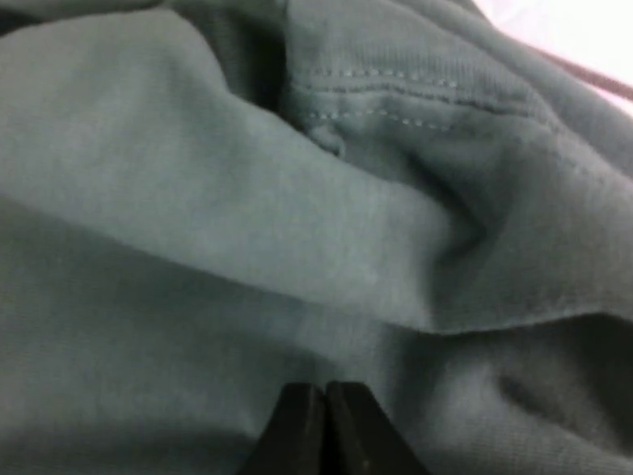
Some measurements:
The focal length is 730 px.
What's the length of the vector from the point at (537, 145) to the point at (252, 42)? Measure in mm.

48 millimetres.

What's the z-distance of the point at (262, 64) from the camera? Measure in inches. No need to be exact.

5 inches.

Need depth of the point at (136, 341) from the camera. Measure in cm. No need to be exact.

13 centimetres.

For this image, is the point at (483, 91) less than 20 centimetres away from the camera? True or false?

True.

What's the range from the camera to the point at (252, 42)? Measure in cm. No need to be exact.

12 centimetres.

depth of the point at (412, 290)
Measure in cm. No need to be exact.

12 centimetres.

